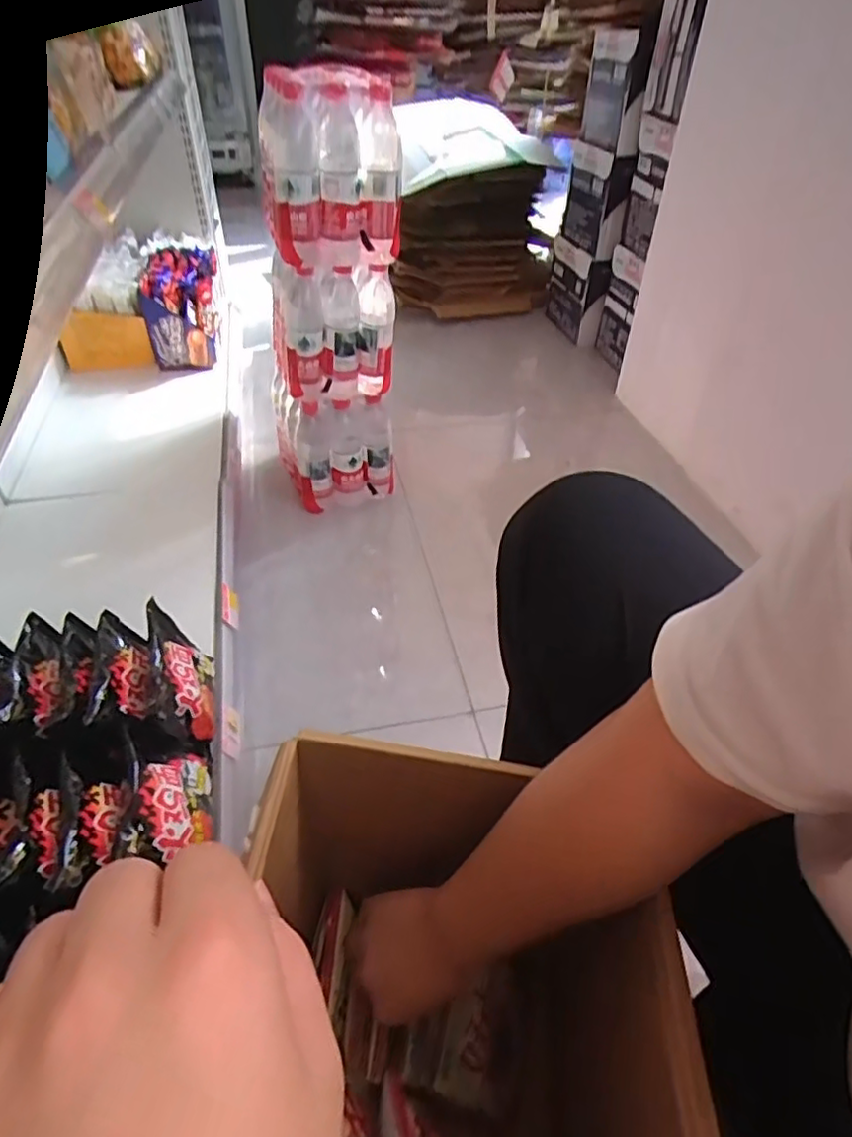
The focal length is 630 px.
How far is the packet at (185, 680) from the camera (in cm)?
70.9
